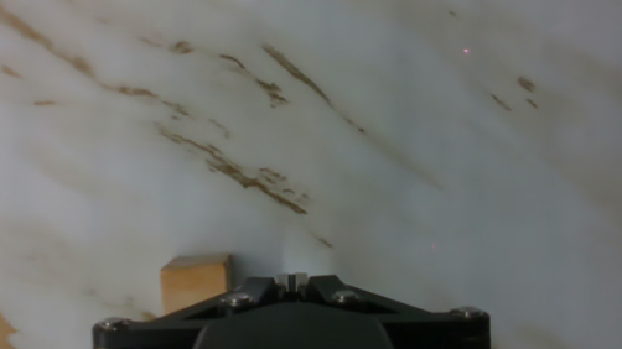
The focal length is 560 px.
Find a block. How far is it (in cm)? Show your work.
Position in the image: (196, 281)
Opposite edges: (161, 287), (230, 280)
Apparent size = sqrt((230 - 161)**2 + (287 - 280)**2) = 69 px
True size ~ 3.1 cm
Depth = focal length * true size / apparent size = 560 * 3.1 / 69 = 25.2 cm
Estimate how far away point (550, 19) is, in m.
0.296
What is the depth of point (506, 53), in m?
0.294
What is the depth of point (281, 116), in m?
0.290
